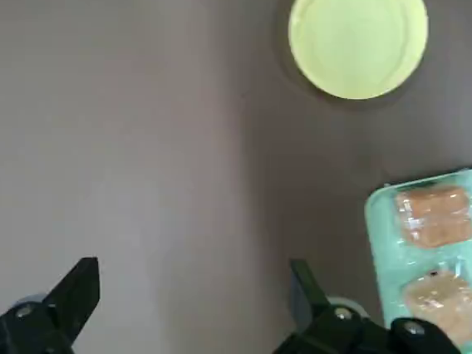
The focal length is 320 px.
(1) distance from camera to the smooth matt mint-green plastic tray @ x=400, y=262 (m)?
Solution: 0.469 m
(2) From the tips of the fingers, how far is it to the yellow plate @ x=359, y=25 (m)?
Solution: 0.430 m
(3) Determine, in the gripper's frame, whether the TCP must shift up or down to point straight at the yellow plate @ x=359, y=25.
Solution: Up
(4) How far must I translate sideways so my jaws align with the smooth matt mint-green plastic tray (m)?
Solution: Right: 0.278 m
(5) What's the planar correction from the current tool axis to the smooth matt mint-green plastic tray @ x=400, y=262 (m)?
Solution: Right: 0.278 m, then down: 0.139 m
